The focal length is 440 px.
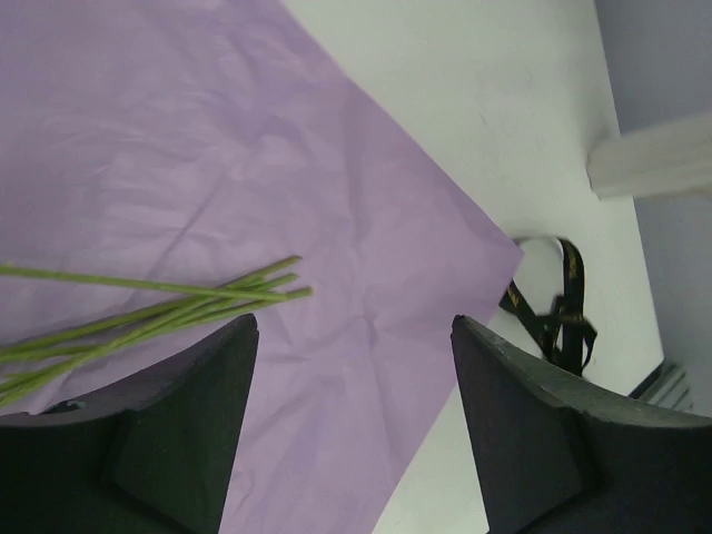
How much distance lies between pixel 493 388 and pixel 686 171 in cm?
53.3

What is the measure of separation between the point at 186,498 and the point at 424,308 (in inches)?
12.71

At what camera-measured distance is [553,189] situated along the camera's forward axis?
0.54 meters

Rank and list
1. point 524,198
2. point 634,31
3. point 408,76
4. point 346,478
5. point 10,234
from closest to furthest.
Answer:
point 10,234 < point 346,478 < point 408,76 < point 524,198 < point 634,31

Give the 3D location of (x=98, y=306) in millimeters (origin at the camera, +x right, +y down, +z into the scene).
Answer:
(-161, 20, 268)

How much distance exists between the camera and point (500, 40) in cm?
48.9

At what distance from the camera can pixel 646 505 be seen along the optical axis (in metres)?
0.06

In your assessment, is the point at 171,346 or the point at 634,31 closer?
the point at 171,346

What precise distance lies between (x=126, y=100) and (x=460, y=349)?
26.3 centimetres

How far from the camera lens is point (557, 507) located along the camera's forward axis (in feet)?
0.24

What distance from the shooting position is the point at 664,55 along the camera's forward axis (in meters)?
0.59

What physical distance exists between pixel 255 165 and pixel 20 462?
0.30 meters

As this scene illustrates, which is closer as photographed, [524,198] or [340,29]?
[340,29]

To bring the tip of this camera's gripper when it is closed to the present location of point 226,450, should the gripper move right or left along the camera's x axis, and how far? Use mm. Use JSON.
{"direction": "left", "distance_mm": 34}

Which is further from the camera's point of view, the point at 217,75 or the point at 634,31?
the point at 634,31

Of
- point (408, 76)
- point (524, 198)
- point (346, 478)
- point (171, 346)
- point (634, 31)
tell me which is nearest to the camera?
point (171, 346)

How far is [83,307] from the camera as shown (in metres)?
0.26

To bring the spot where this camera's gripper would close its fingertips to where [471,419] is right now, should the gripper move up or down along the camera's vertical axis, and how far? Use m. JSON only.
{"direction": "down", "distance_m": 0.026}

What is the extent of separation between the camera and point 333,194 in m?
0.36

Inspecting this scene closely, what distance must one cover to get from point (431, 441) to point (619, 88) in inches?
22.73

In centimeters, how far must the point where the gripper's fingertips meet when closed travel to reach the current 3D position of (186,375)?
6.7

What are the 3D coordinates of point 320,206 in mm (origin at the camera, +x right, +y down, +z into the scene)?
(-30, -55, 354)

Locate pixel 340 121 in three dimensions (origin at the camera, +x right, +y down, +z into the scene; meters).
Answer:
(-0.014, -0.126, 0.361)

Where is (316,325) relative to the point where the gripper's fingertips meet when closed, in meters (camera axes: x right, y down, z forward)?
(-0.032, 0.024, 0.199)

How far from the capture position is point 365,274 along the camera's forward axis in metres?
0.37

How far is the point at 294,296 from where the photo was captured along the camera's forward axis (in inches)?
13.30

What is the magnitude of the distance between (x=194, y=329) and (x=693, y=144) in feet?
1.79
